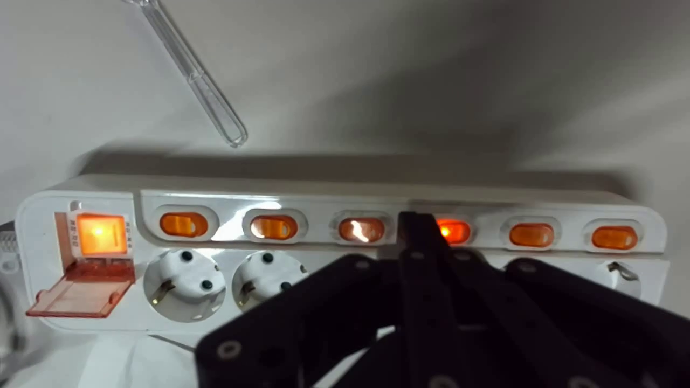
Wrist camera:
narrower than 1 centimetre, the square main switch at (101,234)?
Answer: no
